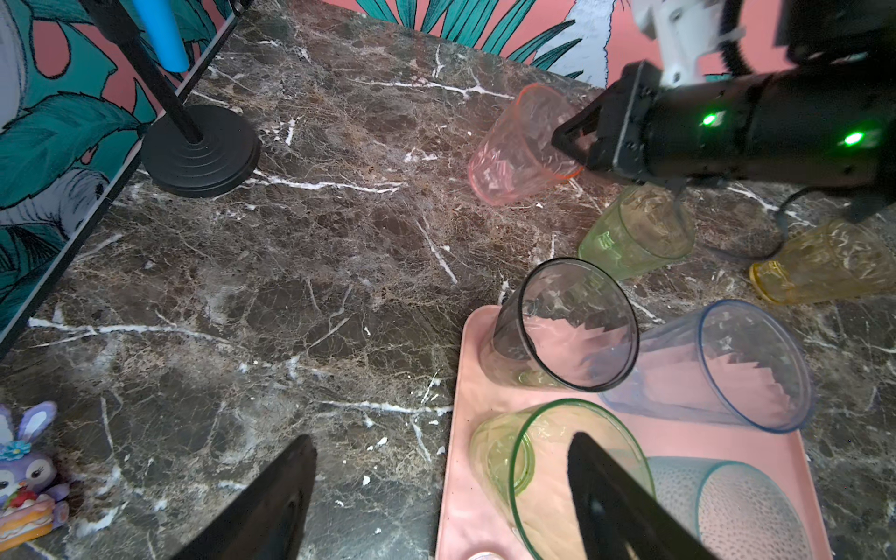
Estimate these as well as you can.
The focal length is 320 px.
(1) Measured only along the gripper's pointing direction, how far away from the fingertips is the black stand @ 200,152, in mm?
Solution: 299mm in the pointing direction.
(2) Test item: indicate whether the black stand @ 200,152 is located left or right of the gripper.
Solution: My answer: left.
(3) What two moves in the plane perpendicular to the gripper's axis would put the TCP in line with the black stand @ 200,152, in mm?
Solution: Move 252mm to the left and 41mm up.
